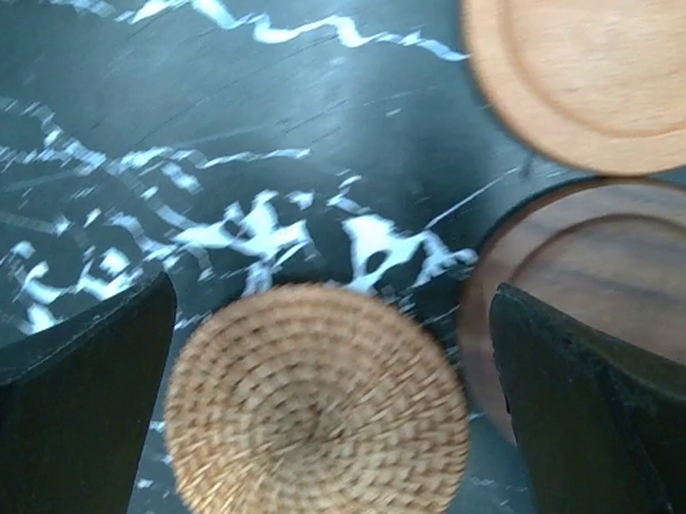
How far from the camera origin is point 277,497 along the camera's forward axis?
0.610 feet

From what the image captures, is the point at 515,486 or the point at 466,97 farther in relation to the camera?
the point at 515,486

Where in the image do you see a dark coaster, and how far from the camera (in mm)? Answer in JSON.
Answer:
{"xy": [632, 294], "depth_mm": 160}

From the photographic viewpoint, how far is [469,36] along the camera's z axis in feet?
0.473

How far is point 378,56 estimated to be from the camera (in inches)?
6.07

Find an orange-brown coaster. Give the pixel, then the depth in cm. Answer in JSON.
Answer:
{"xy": [632, 16], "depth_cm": 14.2}

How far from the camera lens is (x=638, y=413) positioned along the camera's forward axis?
0.256 ft

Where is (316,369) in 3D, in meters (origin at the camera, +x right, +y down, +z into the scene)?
(-0.008, 0.034, 0.174)

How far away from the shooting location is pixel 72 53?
160 mm

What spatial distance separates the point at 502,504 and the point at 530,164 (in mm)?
110

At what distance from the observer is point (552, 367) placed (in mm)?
108

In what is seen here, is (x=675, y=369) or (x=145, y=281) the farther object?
(x=145, y=281)

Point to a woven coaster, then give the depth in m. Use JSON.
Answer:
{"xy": [317, 416], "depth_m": 0.177}

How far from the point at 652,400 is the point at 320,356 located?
109mm

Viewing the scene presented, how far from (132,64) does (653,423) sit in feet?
0.507

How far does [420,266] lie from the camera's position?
0.553ft

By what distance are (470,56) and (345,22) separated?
36 millimetres

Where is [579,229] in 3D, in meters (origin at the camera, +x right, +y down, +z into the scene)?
(0.066, -0.008, 0.157)

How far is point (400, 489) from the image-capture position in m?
0.182

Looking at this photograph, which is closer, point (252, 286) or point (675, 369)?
point (675, 369)
